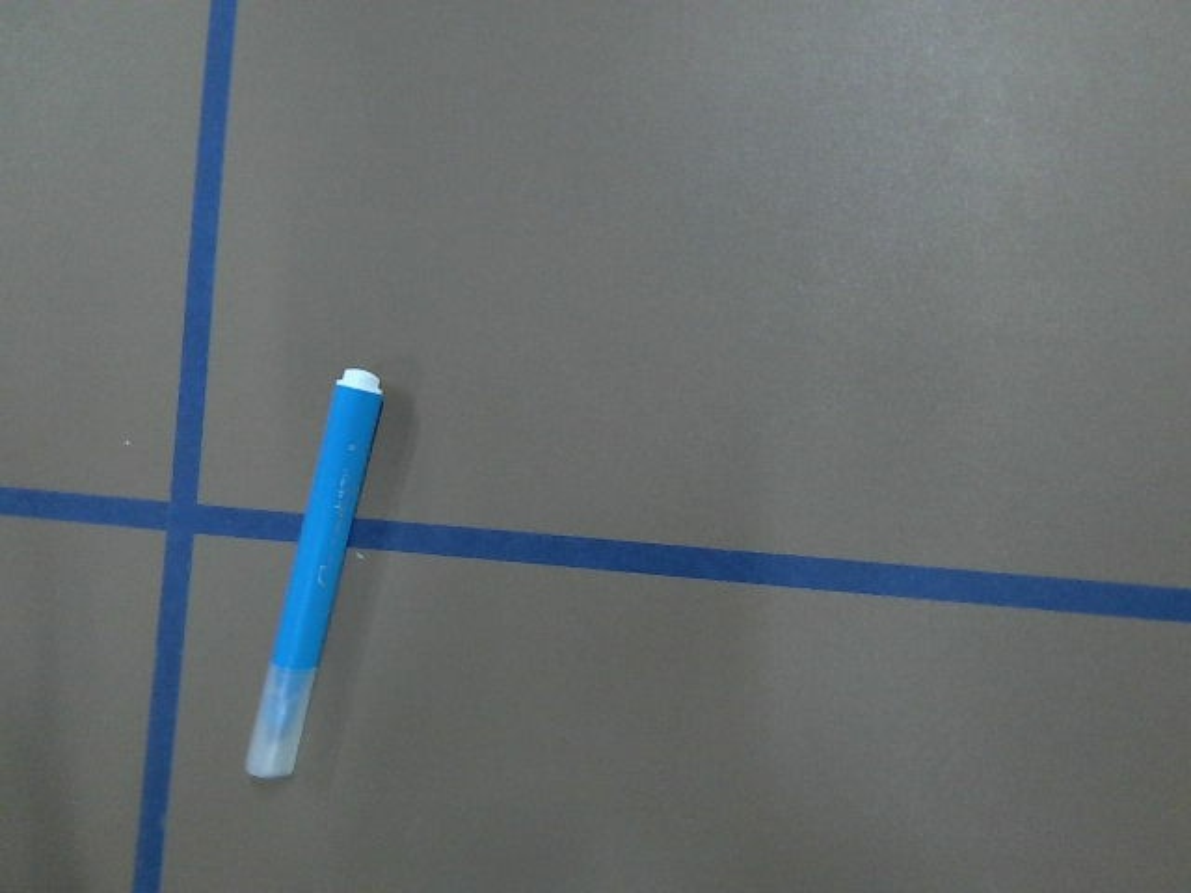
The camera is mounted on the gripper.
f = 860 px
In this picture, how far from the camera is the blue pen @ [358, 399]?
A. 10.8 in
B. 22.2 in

A.

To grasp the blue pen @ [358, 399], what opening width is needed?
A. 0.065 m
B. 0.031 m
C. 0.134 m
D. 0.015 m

D.

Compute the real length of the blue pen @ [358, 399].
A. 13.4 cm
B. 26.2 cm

A.

